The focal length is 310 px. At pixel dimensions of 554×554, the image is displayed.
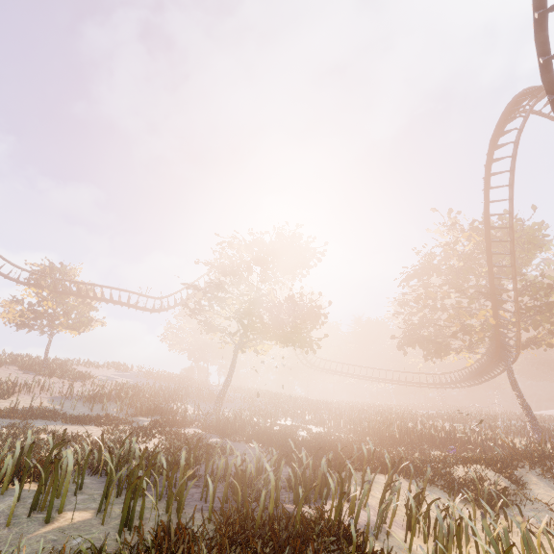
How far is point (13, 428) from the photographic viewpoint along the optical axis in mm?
13749

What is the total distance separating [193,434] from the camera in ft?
51.1

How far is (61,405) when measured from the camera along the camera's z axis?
844 inches

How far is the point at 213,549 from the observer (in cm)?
408

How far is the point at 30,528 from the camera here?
15.9 ft

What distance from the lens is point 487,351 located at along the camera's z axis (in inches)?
1135

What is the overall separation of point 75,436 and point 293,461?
10114 mm

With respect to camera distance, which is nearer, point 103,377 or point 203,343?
point 103,377

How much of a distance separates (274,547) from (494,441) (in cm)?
2132

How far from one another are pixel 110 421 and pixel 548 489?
821 inches

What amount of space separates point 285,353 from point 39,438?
6642cm

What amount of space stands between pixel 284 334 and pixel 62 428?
45.4 feet

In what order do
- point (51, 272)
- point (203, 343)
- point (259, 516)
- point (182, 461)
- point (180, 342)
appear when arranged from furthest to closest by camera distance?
point (180, 342) > point (203, 343) > point (51, 272) > point (182, 461) > point (259, 516)

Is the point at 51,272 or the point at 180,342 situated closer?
the point at 51,272

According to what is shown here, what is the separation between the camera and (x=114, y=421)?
715 inches

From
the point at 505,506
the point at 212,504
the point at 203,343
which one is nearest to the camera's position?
the point at 212,504

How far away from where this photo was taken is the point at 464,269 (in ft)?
80.7

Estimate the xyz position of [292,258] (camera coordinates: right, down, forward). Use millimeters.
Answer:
(1347, -1491, 25199)

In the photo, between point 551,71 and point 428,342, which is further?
point 428,342

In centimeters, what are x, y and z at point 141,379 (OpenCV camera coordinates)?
(-1927, 1475, 4413)

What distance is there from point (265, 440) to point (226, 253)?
13.6m

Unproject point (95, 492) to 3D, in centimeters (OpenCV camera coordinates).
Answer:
(-398, 477, 673)

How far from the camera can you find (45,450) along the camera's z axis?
10.6 m
